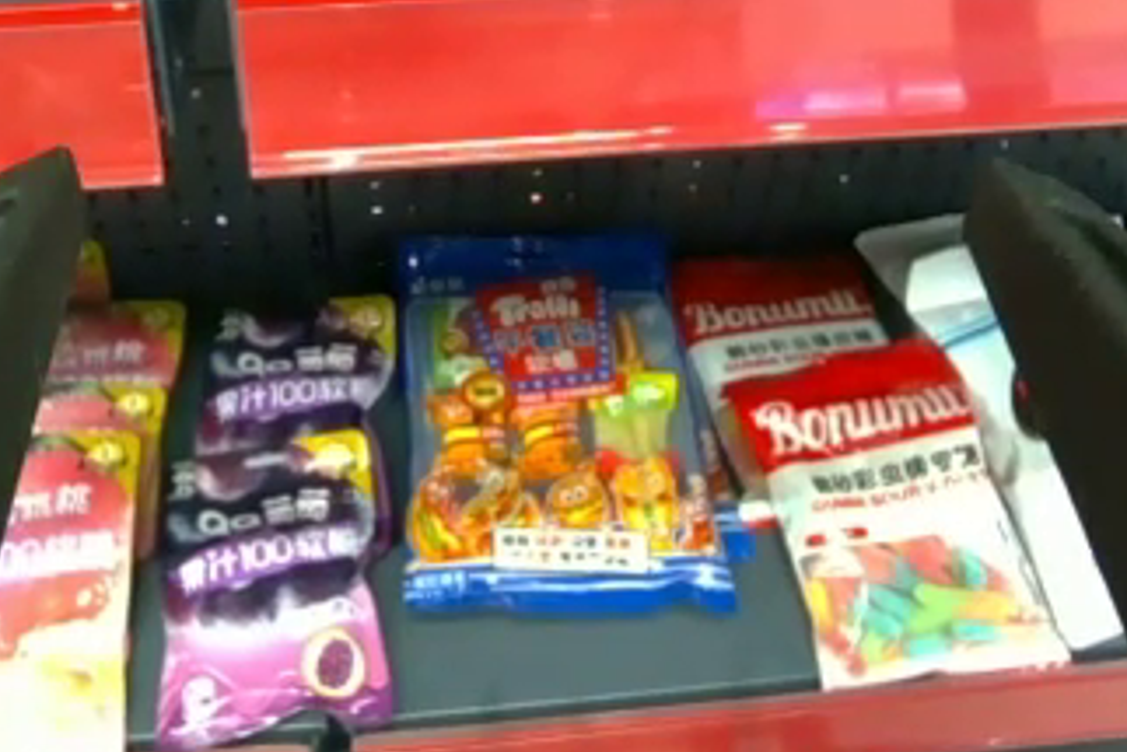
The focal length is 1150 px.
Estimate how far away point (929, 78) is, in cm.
25.0
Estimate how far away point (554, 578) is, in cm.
55.6
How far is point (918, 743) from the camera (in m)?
0.573
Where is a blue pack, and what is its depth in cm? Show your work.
Pixel: (561, 505)
Edges: (412, 426), (696, 422)
Span in the image = sqrt((696 - 412)^2 + (426 - 422)^2) = 284 px
Actual span ≈ 15.3 cm
Depth = focal length * actual span / span in the image = 1150 * 15.3 / 284 = 62.0 cm
